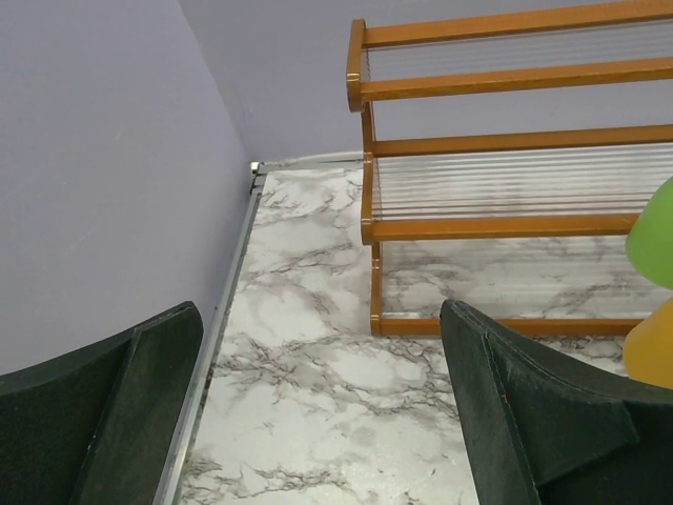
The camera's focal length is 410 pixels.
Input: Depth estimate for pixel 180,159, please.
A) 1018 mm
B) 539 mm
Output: B
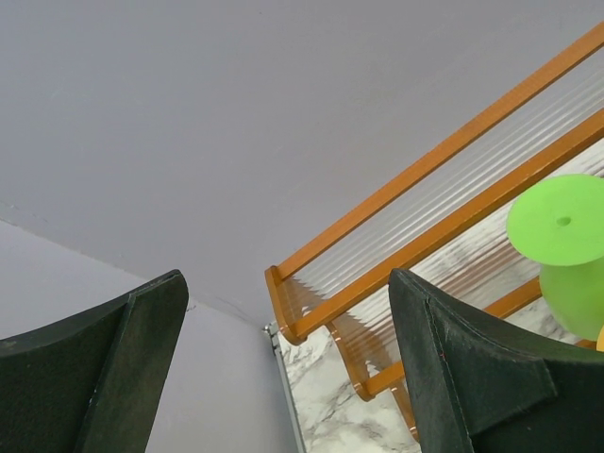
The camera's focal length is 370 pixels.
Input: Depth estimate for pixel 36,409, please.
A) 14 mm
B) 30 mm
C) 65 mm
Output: C
